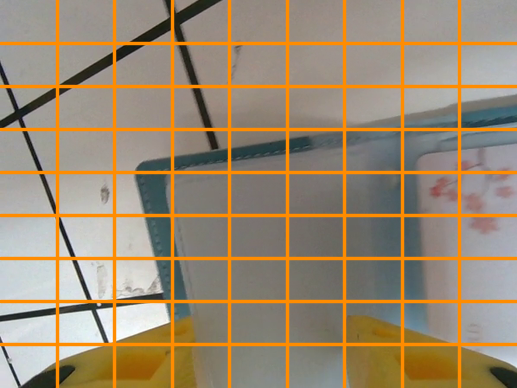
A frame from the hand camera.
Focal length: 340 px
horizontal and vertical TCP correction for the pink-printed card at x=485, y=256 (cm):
right: 5.9, up: 1.6
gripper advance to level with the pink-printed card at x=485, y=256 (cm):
1.3
